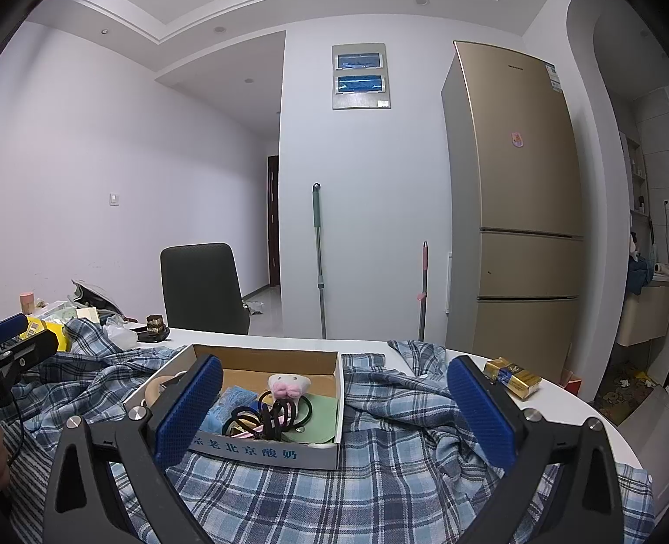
In the comparison between the spot at pixel (171, 94) and the spot at pixel (316, 262), the closer to the camera is the spot at pixel (316, 262).
The photo places the spot at pixel (306, 444) at a depth of 0.19 m.
Of the spot at pixel (343, 139) and the spot at pixel (327, 435), the one with the larger depth is the spot at pixel (343, 139).
The spot at pixel (377, 280) has a depth from the camera of 1.44 m.
The distance between the lens and the spot at pixel (229, 289) is 1.19 m.
